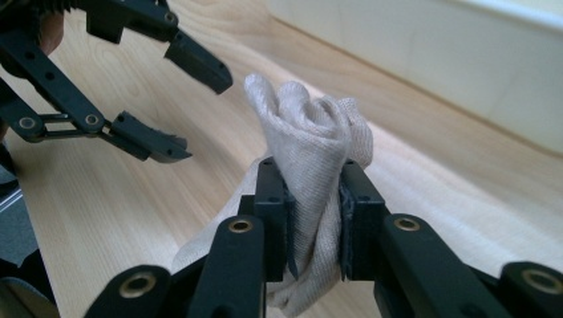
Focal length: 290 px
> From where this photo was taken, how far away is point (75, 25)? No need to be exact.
about 37 cm
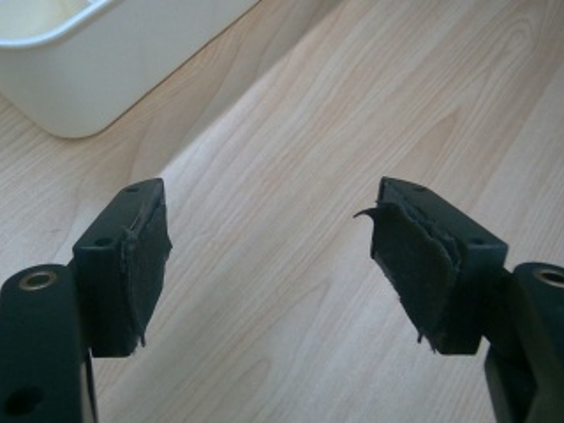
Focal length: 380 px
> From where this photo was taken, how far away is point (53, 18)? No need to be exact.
about 23 cm
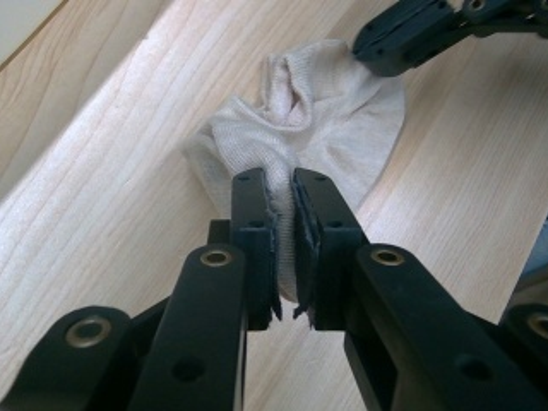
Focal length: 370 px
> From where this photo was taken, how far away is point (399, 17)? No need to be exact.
about 16 cm
